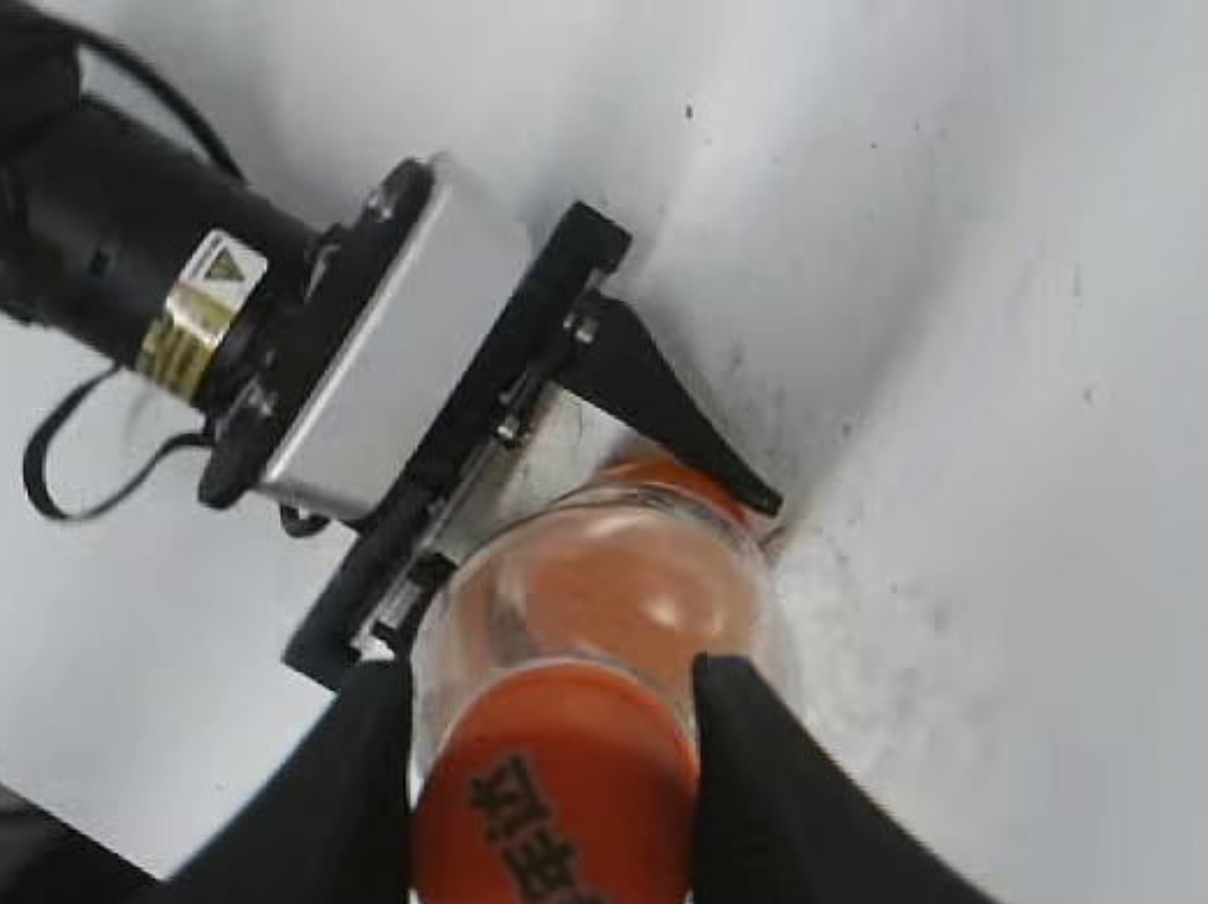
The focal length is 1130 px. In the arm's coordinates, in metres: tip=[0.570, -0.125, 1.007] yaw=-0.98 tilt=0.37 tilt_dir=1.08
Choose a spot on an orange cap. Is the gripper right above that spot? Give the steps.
Orange cap: pixel (562, 854)
Spot straight below the gripper: (558, 753)
Offset right in the picture: about 0.004 m
Offset up in the picture: about -0.003 m
Picture right, in the arm's axes = (cos(yaw), sin(yaw)) = (cos(-0.98), sin(-0.98)) = (0.557, -0.830)
Picture up, in the arm's axes = (-sin(yaw), cos(yaw)) = (0.830, 0.557)
Move = offset right * picture right + offset up * picture up = 0.004 * (0.557, -0.830) + (-0.003) * (0.830, 0.557) = (0.000, -0.005) m
Target = tip + move = (0.570, -0.125) + (0.000, -0.005) = (0.570, -0.130) m
Distance to move = sqrt(0.000^2 + (-0.005)^2) = 0.005 m
Lined up (within 0.02 m)? 0.005 < 0.02, so yes
